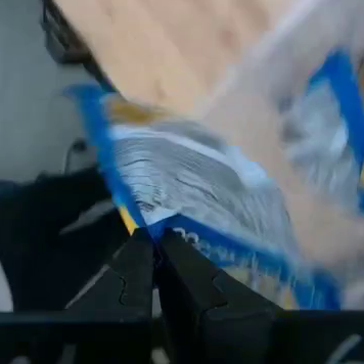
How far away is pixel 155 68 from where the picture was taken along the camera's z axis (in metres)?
0.42

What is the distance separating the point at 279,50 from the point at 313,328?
35.8 cm

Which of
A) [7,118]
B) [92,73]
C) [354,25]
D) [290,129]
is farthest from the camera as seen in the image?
[7,118]

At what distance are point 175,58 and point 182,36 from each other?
25mm

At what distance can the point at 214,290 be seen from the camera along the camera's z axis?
67mm

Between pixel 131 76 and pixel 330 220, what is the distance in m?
0.29

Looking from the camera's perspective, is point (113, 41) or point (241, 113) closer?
point (241, 113)

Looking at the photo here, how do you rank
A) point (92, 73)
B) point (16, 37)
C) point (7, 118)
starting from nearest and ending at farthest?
1. point (92, 73)
2. point (16, 37)
3. point (7, 118)

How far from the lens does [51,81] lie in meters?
1.65

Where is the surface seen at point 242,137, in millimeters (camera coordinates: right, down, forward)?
(66, -50, 390)

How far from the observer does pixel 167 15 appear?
1.307 ft

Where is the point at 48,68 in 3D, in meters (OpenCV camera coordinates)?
(-0.695, -0.593, 1.647)

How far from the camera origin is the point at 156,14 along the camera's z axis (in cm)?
40.4

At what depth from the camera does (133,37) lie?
42.6cm

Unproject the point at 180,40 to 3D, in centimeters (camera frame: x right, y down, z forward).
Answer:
(-0.3, -16.8, 39.8)

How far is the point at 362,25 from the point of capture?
31.9 cm

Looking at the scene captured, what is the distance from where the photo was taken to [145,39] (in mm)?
418

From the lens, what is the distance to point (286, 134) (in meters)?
0.37

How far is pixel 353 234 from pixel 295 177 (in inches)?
3.01

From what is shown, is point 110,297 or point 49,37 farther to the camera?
point 49,37
